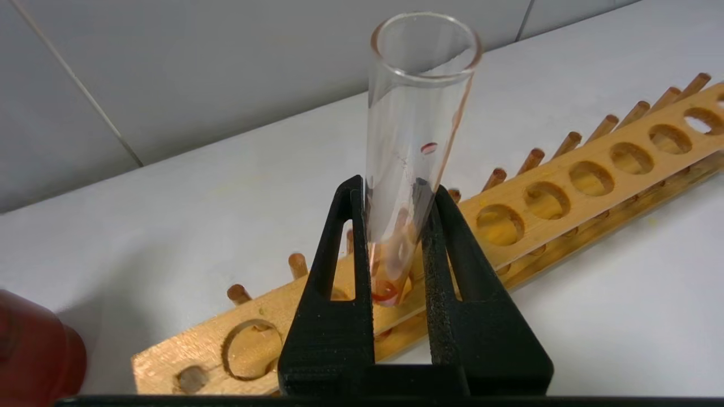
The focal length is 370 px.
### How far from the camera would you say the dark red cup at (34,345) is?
17.4 cm.

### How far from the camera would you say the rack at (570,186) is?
17.9 cm.

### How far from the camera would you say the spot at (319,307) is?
8.1 cm.

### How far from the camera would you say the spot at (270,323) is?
14.2 cm.

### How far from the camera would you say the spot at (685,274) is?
24.7 cm.

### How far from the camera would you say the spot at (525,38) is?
40.2 cm.

